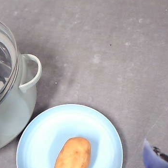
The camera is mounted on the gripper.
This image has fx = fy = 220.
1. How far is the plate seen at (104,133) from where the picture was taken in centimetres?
43.5 centimeters.
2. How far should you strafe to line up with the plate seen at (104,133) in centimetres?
Right: 7.1 centimeters.
